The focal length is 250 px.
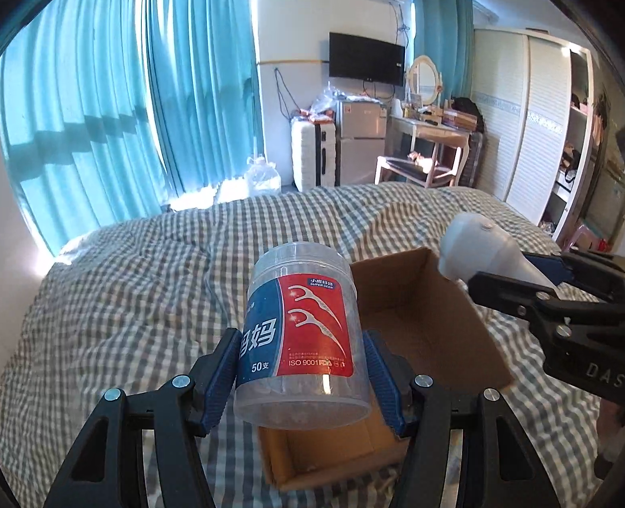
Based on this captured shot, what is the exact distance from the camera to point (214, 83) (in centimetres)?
157.7

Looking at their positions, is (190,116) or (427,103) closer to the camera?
(190,116)

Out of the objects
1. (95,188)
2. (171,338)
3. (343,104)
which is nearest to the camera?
(171,338)

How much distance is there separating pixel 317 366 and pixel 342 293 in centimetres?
4.1

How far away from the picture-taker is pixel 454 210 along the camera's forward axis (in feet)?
1.827

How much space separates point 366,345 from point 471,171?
2.803 m

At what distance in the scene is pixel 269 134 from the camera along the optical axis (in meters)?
1.939

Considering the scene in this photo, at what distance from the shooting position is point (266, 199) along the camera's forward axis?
1.853 ft

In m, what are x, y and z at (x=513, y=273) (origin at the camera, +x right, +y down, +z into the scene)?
(0.111, 0.008, 0.103)

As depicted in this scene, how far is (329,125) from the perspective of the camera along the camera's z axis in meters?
1.613

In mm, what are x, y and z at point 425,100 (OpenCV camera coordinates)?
(1116, -1521, 1901)

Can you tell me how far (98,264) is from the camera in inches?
12.81

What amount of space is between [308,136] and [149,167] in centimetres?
121.5

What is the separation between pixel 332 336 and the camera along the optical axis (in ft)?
0.299

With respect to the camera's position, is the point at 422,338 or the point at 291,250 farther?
the point at 422,338

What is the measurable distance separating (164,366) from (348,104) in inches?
74.75

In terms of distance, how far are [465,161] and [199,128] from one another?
249.8 cm

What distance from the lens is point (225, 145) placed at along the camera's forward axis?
1.950m

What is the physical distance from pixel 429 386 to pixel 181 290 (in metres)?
0.371

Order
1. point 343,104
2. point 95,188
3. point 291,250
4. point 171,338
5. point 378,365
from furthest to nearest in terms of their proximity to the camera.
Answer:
point 343,104 → point 95,188 → point 171,338 → point 291,250 → point 378,365

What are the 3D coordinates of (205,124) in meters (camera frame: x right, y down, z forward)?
(-0.898, -1.128, 1.768)

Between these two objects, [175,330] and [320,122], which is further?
[320,122]

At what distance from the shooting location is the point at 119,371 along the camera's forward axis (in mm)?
193
